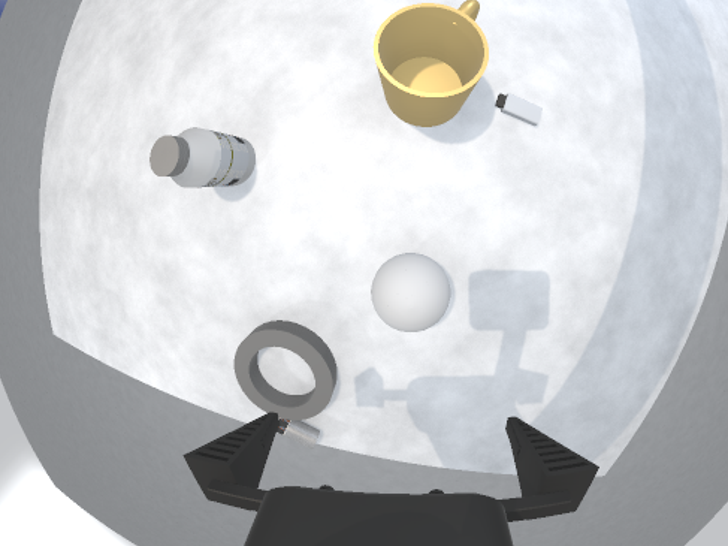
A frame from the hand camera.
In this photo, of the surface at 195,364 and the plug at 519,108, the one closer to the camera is the plug at 519,108.
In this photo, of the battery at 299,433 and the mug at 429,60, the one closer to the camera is the mug.
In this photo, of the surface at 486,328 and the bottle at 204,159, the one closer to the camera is the bottle at 204,159.
